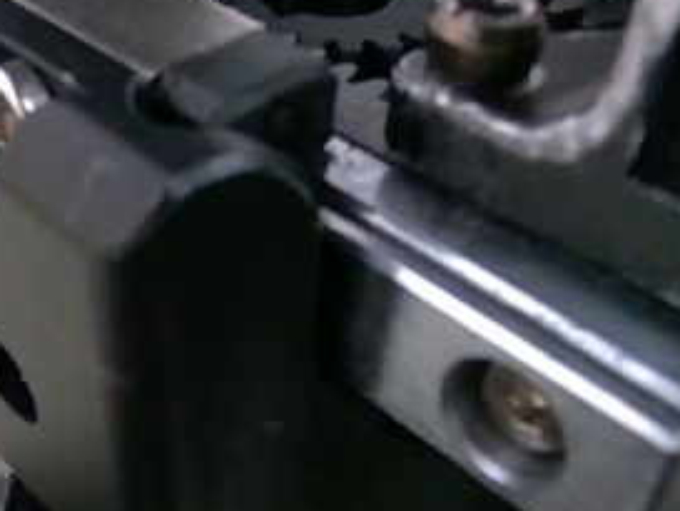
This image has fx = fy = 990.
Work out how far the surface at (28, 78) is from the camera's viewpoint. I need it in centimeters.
~6cm

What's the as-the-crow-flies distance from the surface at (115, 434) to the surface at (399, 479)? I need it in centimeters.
~2cm

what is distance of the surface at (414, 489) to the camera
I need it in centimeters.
~6cm

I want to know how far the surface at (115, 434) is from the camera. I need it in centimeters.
~5cm

